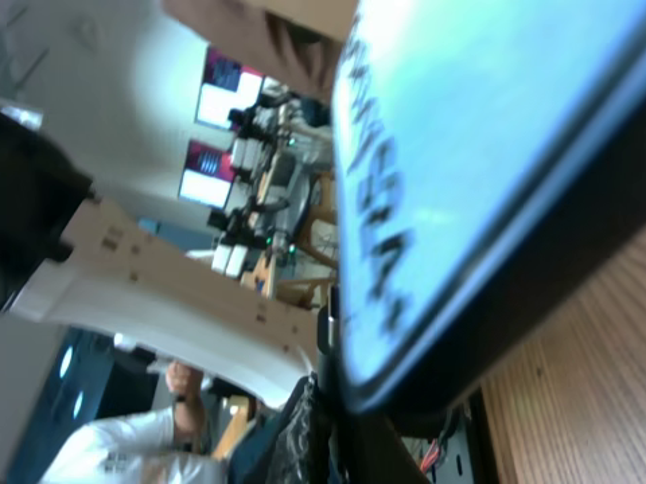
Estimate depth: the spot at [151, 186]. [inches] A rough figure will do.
152 in, roughly.
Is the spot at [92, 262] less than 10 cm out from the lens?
no
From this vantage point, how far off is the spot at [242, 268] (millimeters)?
That's 1933 mm.
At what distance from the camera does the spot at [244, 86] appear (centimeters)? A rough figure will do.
Roughly 270 cm.
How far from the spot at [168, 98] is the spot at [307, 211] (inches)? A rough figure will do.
roughly 92 in
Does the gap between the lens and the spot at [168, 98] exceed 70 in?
yes
